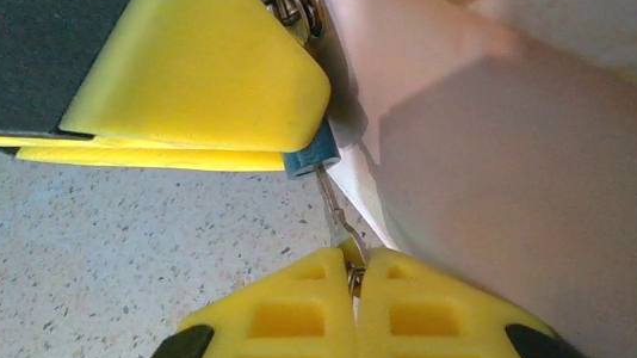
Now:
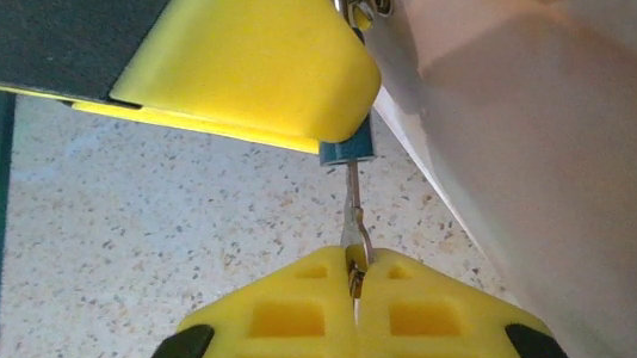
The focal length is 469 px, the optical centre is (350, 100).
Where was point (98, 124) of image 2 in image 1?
[51, 187]
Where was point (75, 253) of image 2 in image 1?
[13, 335]
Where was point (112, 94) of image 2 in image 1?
moved
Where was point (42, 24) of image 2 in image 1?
moved
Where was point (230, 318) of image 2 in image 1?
on the gripper
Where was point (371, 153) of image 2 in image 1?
moved
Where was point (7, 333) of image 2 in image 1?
out of view
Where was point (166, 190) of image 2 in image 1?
[115, 264]
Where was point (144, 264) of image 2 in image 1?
[86, 349]
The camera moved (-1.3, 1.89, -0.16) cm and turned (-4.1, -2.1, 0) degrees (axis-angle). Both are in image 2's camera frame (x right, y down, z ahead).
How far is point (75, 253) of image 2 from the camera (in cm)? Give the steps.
Match in image 1: (13, 335)
Lens distortion: small
With the camera's turn undone = (13, 335) rotated by (4.1, 2.1, 0) degrees = (48, 289)
Disparity in y = 289 − 253 = 36 px
Pixels from centre = 289 − 100 = 189 px
Depth = (focal length × move down − pixels from centre × move ahead) ÷ disparity = (469 × 1.89 − 189 × (-0.16)) ÷ 36 = (886.41 − (-30.24)) ÷ 36 = 916.65 ÷ 36 = 25.5 cm
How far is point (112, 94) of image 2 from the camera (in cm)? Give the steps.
Match in image 1: it moved, so can't triangulate
Depth ≈ 6.2 cm
